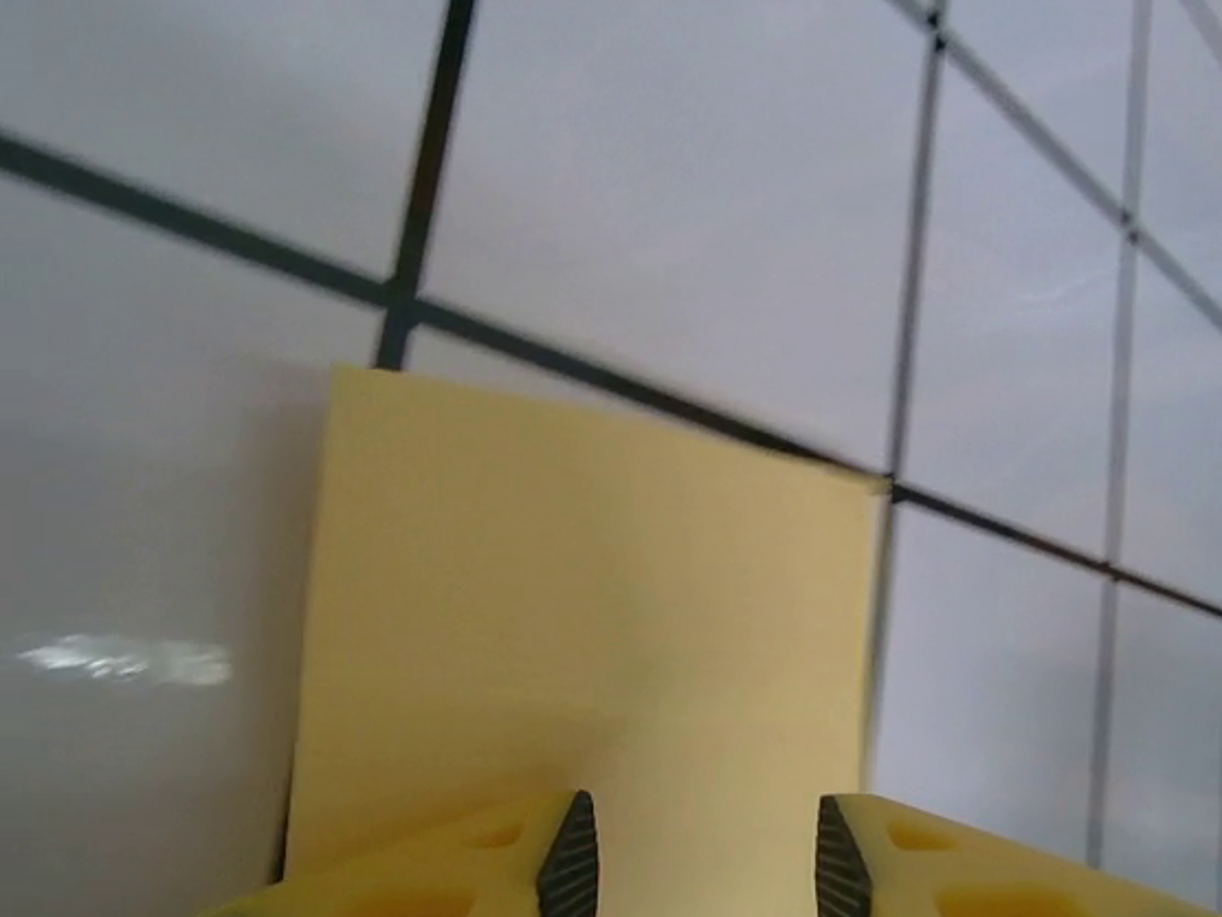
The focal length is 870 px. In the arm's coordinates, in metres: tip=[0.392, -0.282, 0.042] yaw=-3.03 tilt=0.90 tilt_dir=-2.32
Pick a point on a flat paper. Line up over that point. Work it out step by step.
Flat paper: pixel (587, 599)
Spot straight below the gripper: (550, 784)
Error right in the image ≈ 0.006 m
Error up in the image ≈ 0.025 m
Image right, in the arm's axes = (cos(yaw), sin(yaw)) = (cos(-3.03), sin(-3.03)) = (-0.994, -0.111)
Image up, in the arm's axes = (-sin(yaw), cos(yaw)) = (0.111, -0.994)
Move = error right · image right + error up · image up = 0.006 · (-0.994, -0.111) + 0.025 · (0.111, -0.994) = (-0.003, -0.026) m
Goal = tip + move = (0.392, -0.282) + (-0.003, -0.026) = (0.389, -0.308) m
Distance to move = √((-0.003)² + (-0.026)²) = 0.026 m
Lined up before the move (within 0.02 m)? 0.026 ≥ 0.02, so no
